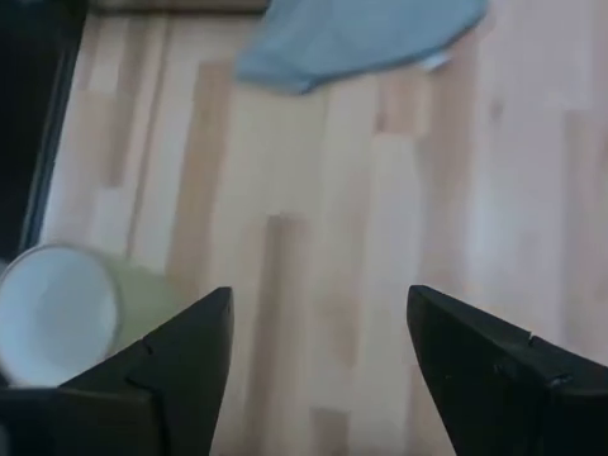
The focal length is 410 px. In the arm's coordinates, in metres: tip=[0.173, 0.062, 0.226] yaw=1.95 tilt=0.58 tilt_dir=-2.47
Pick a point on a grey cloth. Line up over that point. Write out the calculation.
Grey cloth: at (326, 39)
Going straight down, the gripper lands at: (347, 306)
Offset right in the picture ≈ -0.013 m
Offset up in the picture ≈ 0.239 m
Picture right, in the arm's axes = (cos(yaw), sin(yaw)) = (cos(1.95), sin(1.95)) = (-0.370, 0.929)
Picture up, in the arm's axes = (-sin(yaw), cos(yaw)) = (-0.929, -0.370)
Move = offset right × picture right + offset up × picture up = -0.013 × (-0.370, 0.929) + 0.239 × (-0.929, -0.370) = (-0.217, -0.101) m
Target = tip + move = (0.173, 0.062) + (-0.217, -0.101) = (-0.044, -0.039) m
Distance to move = √((-0.217)² + (-0.101)²) = 0.239 m
Lined up before the move (within 0.02 m)? 0.239 ≥ 0.02, so no
